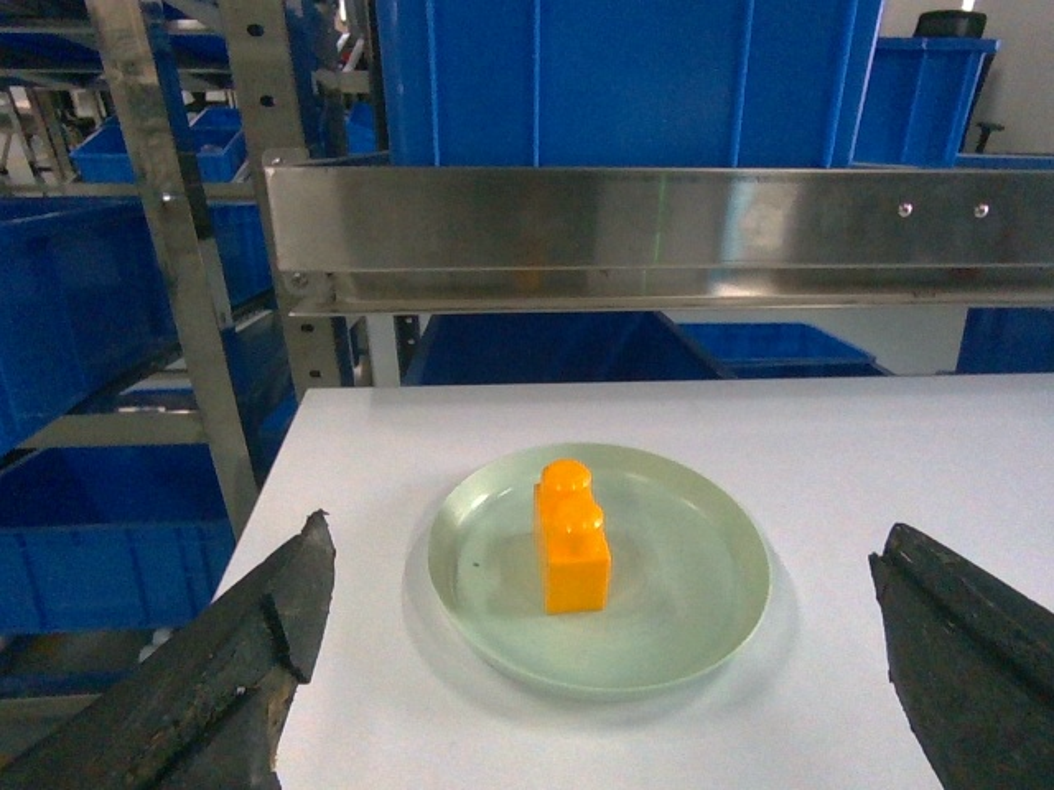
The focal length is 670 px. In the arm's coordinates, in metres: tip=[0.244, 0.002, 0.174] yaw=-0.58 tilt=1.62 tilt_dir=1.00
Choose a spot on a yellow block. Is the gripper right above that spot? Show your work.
Yellow block: at (570, 539)
Where the gripper would land: below the picture
Error right in the picture ≈ 0.005 m
Error up in the picture ≈ 0.174 m
Picture right, in the arm's axes = (cos(yaw), sin(yaw)) = (cos(-0.58), sin(-0.58)) = (0.836, -0.548)
Picture up, in the arm's axes = (-sin(yaw), cos(yaw)) = (0.548, 0.836)
Move = error right × picture right + error up × picture up = 0.005 × (0.836, -0.548) + 0.174 × (0.548, 0.836) = (0.100, 0.143) m
New position = tip + move = (0.244, 0.002) + (0.100, 0.143) = (0.344, 0.145) m
Distance to move = √(0.100² + 0.143²) = 0.174 m
Lined up (within 0.02 m)? 0.174 ≥ 0.02, so no
